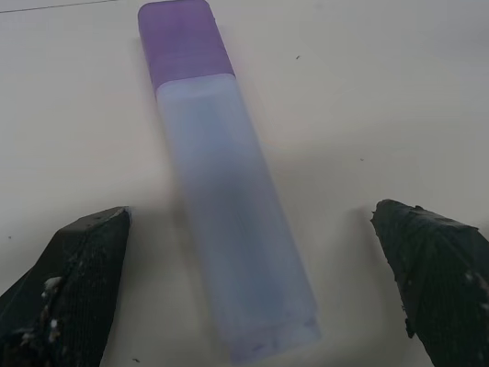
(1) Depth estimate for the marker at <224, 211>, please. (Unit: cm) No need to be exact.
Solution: 10
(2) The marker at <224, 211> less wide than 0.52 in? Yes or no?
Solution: No.
